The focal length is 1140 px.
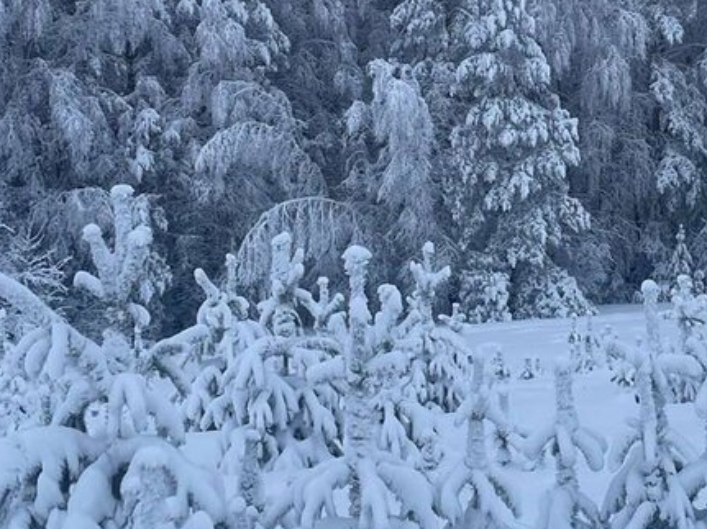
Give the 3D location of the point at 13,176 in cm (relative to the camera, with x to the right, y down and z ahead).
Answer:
(-563, -148, 2046)

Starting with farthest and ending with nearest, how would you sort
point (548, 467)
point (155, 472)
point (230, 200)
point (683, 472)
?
point (230, 200), point (548, 467), point (683, 472), point (155, 472)

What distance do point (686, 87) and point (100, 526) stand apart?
19136 mm

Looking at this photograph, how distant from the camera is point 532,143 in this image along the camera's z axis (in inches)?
751

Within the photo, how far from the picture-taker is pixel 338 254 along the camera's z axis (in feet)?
60.4

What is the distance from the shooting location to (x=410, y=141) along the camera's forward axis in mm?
18494

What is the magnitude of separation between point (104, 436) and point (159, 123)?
15.7 meters

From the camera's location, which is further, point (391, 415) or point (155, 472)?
point (391, 415)

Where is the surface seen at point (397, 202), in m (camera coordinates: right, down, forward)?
(0.75, -1.03, 19.06)

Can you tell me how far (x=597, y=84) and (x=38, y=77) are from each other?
31.1 feet

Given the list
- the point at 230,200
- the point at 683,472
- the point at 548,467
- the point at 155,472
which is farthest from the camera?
the point at 230,200

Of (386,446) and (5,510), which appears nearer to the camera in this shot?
(5,510)

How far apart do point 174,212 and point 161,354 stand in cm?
1613

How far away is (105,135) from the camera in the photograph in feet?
64.0

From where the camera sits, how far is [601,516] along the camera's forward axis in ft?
18.6

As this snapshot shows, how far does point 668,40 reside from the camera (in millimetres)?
21687

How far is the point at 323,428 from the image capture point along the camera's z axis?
20.9 feet

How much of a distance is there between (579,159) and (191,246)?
6.88 metres

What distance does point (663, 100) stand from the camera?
21.1m

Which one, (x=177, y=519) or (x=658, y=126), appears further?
(x=658, y=126)

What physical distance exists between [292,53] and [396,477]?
1813 centimetres

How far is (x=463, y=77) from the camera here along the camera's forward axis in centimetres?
1946

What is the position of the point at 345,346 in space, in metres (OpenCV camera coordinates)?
(-0.03, 0.35, 4.87)
